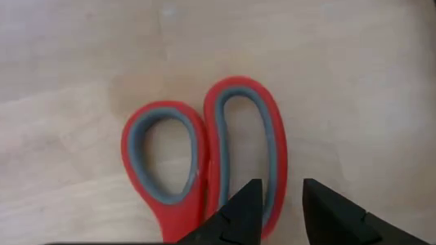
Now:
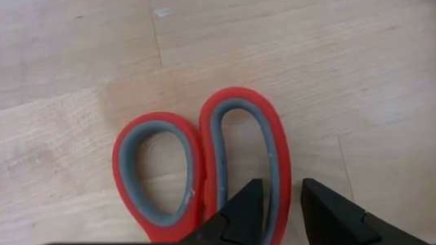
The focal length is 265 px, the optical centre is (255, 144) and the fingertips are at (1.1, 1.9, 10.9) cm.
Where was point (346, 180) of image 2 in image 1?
[336, 163]
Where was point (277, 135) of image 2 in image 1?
[275, 121]
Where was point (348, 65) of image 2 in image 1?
[336, 60]
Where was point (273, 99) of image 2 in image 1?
[271, 87]
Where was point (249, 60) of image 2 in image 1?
[248, 55]
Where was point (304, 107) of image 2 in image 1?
[298, 96]
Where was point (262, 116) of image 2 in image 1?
[262, 102]
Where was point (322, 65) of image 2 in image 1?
[313, 60]
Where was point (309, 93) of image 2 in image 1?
[302, 84]
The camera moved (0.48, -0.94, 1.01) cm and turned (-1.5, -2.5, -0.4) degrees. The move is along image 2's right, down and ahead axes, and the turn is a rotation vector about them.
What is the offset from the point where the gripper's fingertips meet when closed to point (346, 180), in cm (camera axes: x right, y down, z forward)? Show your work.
In image 1: (336, 163)
Lens distortion: small
Without the rotation = (336, 163) rotated by (1.5, 2.5, 0.4) degrees = (349, 157)
Parallax in y = 157 − 180 = -23 px
Pixels from centre = 157 − 144 = 13 px
Depth = (focal length × move down − pixels from centre × move ahead) ÷ parallax = (265 × (-0.94) − 13 × 1.01) ÷ (-23) = (-249.1 − 13.13) ÷ (-23) = -262.23 ÷ (-23) = 11.4 cm
Right of the camera = (x − centre x) × depth ÷ focal length = (346 − 255) × 11.4 ÷ 265 = 3.9 cm
Down from the camera = (y − centre y) × depth ÷ focal length = (180 − 144) × 11.4 ÷ 265 = 1.5 cm
Offset = (right, down, depth) − fingertips = (3.9, 1.5, 11.4) − (1.1, 1.9, 10.9) = (2.8, -0.4, 0.5) cm
If I closed now, would that point be between the fingertips? maybe
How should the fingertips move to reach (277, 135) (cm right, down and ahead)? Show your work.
In image 1: (275, 121)
Lens distortion: small
Without the rotation = (275, 121) rotated by (1.5, 2.5, 0.4) degrees = (287, 114)
Parallax in y = 114 − 135 = -21 px
Pixels from centre = 114 − 144 = -30 px
Depth = (focal length × move down − pixels from centre × move ahead) ÷ parallax = (265 × (-0.94) − (-30) × 1.01) ÷ (-21) = (-249.1 − (-30.3)) ÷ (-21) = -218.8 ÷ (-21) = 10.4 cm
Right of the camera = (x − centre x) × depth ÷ focal length = (277 − 255) × 10.4 ÷ 265 = 0.9 cm
Down from the camera = (y − centre y) × depth ÷ focal length = (135 − 144) × 10.4 ÷ 265 = -0.4 cm
Offset = (right, down, depth) − fingertips = (0.9, -0.4, 10.4) − (1.1, 1.9, 10.9) = (-0.2, -2.3, -0.5) cm
If I closed now, would that point be between the fingertips? no
